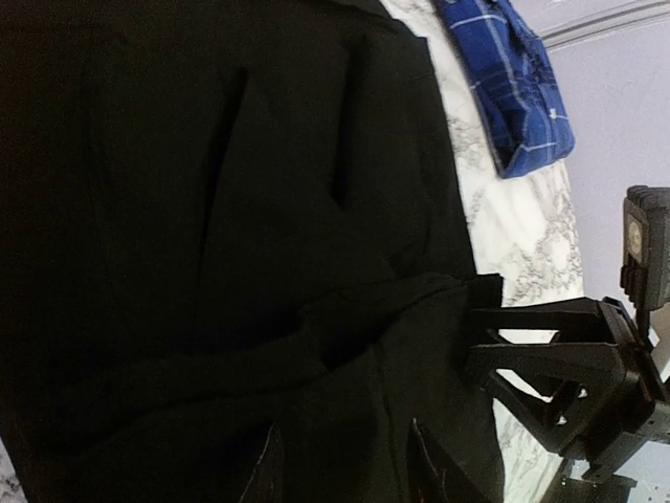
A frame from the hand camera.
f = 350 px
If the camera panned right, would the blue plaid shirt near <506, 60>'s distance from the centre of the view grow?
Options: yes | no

no

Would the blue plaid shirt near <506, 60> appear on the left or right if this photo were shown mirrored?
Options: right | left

left

